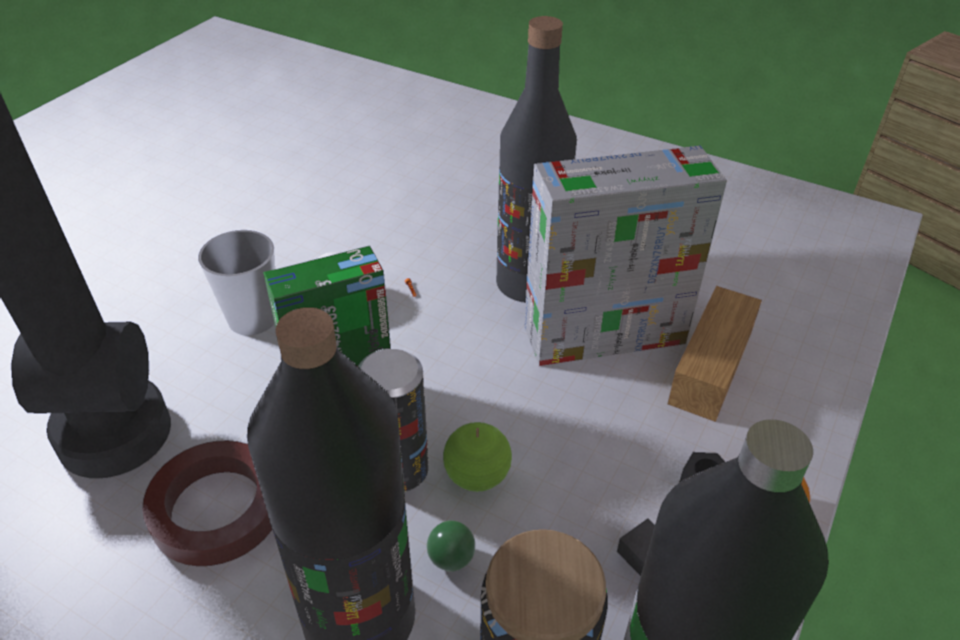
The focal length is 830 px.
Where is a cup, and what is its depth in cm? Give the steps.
Position in the image: (240, 289)
Edges: (236, 230), (236, 332)
Apparent span = 332 - 230 = 102 px
Actual span ≈ 10.6 cm
Depth = focal length × actual span / apparent span = 830 × 10.6 / 102 = 86.3 cm
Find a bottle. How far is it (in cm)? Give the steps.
Position in the image: (334, 487)
Edges: (259, 483), (401, 469)
Apparent span = √((401 - 259)² + (483 - 469)²) = 143 px
Actual span ≈ 8.3 cm
Depth = focal length × actual span / apparent span = 830 × 8.3 / 143 = 48.2 cm
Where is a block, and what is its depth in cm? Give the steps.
Position in the image: (714, 353)
Edges: (689, 342), (739, 362)
Apparent span = √((739 - 689)² + (362 - 342)²) = 54 px
Actual span ≈ 5.0 cm
Depth = focal length × actual span / apparent span = 830 × 5.0 / 54 = 76.9 cm
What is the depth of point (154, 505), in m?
0.690
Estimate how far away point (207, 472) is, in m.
0.739
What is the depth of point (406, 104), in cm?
123.5
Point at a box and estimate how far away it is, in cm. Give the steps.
Position in the image: (618, 251)
Edges: (528, 265), (710, 245)
Apparent span = √((710 - 528)² + (265 - 245)²) = 183 px
Actual span ≈ 17.2 cm
Depth = focal length × actual span / apparent span = 830 × 17.2 / 183 = 78.0 cm
